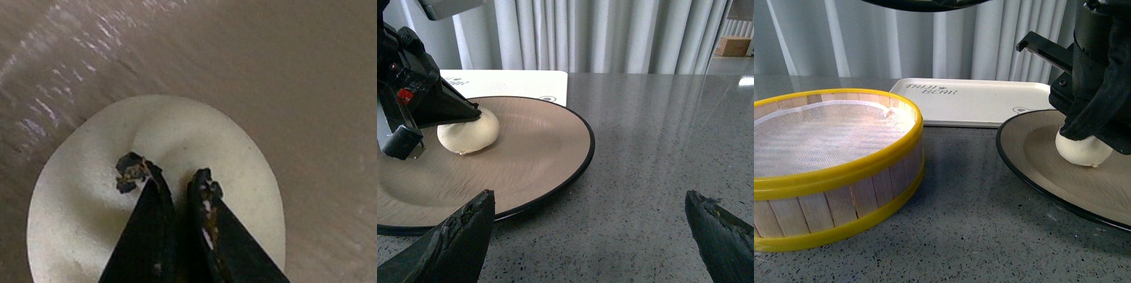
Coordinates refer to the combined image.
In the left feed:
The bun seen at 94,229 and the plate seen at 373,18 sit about 9.2 centimetres from each other.
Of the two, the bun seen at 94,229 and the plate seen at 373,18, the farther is the plate.
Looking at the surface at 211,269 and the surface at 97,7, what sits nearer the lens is the surface at 211,269.
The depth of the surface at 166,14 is 15.5 centimetres.
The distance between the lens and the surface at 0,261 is 14.8 centimetres.
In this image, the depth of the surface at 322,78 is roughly 14.7 centimetres.
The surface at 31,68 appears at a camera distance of 15.3 centimetres.
